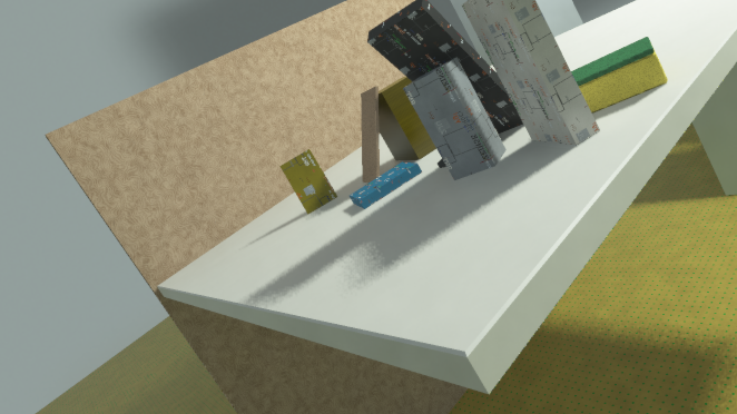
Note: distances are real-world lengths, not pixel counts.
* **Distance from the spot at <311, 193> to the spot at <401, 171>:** 9.5 inches
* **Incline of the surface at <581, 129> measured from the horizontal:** 90 degrees
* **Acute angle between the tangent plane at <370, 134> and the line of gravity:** 31 degrees
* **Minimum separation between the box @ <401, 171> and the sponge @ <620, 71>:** 8.4 inches
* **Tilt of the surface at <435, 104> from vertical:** 0 degrees
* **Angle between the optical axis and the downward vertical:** 77 degrees
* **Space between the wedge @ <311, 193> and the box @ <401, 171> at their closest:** 5.3 inches
